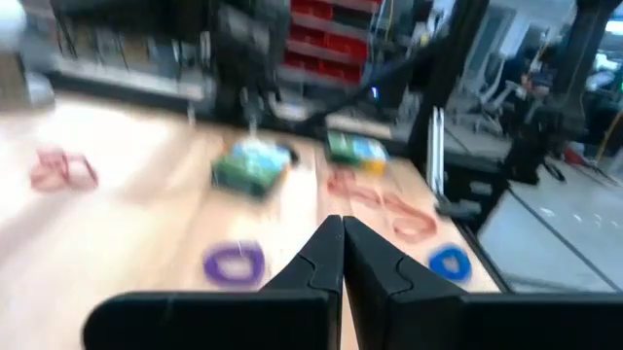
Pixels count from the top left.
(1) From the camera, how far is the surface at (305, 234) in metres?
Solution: Approx. 0.346 meters
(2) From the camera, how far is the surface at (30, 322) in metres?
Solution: Approx. 0.203 meters
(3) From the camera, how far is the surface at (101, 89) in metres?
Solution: Approx. 0.545 meters
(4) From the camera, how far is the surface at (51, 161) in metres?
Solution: Approx. 0.356 meters
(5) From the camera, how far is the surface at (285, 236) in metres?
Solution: Approx. 0.335 meters
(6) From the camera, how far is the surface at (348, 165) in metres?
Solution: Approx. 0.521 meters
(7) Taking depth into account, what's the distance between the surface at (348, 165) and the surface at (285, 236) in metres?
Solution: Approx. 0.222 meters
